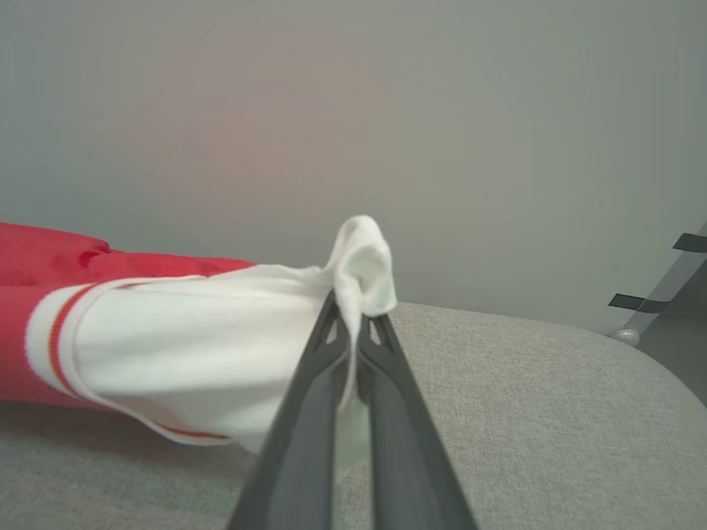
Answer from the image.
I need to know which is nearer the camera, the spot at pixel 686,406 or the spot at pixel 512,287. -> the spot at pixel 686,406
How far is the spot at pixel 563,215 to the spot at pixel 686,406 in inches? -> 7.9 in
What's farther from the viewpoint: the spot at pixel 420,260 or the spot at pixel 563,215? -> the spot at pixel 420,260
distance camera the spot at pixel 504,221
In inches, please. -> 15.9 in
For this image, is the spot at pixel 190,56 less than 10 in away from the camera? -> no
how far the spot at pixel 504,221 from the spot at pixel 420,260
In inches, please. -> 4.1 in
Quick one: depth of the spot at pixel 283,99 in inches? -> 14.0 in
